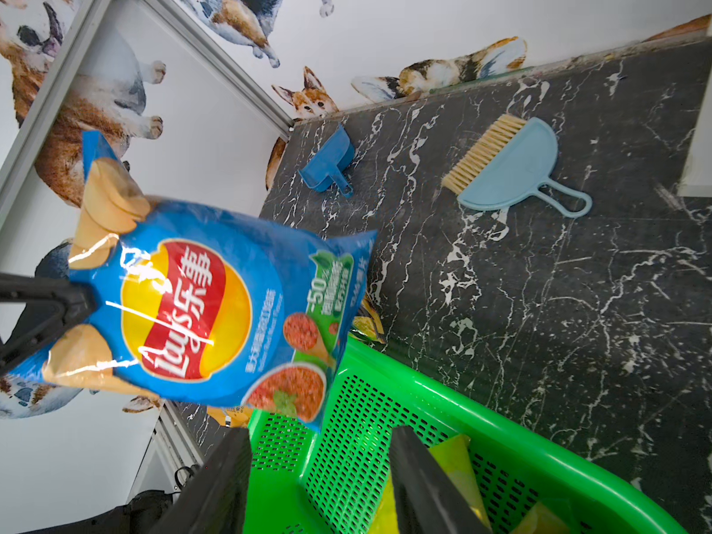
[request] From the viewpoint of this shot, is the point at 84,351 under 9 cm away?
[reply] no
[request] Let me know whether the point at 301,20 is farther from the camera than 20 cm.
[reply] yes
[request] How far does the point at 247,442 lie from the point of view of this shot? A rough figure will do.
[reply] 9 cm
